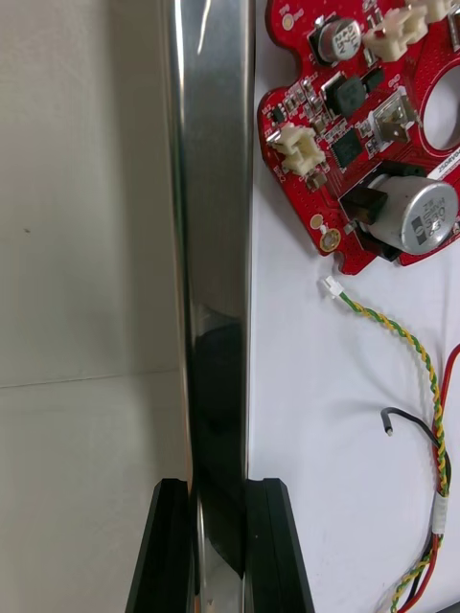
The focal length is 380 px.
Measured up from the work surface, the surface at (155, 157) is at 0.0 centimetres.
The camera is 10.1 centimetres above the work surface.
